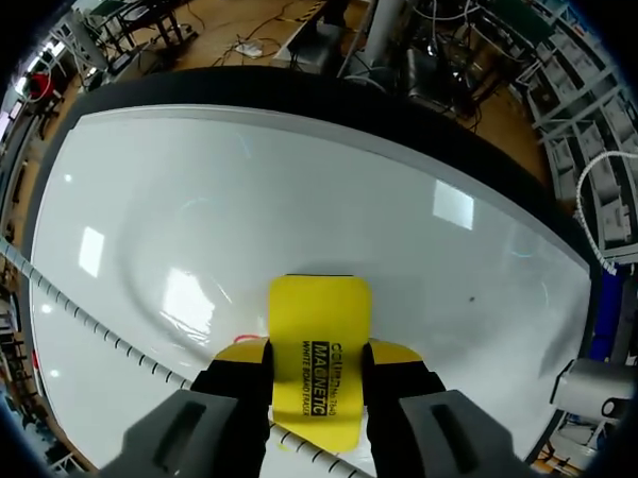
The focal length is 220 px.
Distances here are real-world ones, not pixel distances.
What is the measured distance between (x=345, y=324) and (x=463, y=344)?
0.366 feet

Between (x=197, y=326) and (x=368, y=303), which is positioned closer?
(x=368, y=303)

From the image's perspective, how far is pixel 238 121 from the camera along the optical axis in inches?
5.66

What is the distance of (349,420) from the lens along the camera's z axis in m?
0.085

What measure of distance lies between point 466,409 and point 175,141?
8.81 inches

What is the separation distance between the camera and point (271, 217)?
0.134 metres

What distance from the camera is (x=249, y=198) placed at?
0.135 metres

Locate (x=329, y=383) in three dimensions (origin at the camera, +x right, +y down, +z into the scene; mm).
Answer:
(5, 66, 87)

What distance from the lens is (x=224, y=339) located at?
12.1 centimetres

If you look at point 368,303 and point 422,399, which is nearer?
point 422,399

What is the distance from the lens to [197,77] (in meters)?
0.155

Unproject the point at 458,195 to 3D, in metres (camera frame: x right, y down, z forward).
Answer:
(0.107, -0.034, 0.146)

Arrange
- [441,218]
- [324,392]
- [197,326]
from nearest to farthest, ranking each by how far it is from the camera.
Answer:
[324,392] < [197,326] < [441,218]

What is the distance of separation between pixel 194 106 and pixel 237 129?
2.24 inches

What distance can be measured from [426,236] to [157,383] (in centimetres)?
22.6

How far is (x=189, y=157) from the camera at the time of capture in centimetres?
13.7

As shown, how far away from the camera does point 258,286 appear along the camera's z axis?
12.7 centimetres

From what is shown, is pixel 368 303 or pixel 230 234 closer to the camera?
pixel 368 303

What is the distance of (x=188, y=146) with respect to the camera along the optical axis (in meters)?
0.139

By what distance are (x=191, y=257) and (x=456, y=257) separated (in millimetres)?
180

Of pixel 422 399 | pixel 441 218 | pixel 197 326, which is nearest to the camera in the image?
pixel 422 399

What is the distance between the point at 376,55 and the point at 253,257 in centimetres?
105.3

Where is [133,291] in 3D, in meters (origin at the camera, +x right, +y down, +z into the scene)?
(-0.136, 0.038, 0.119)
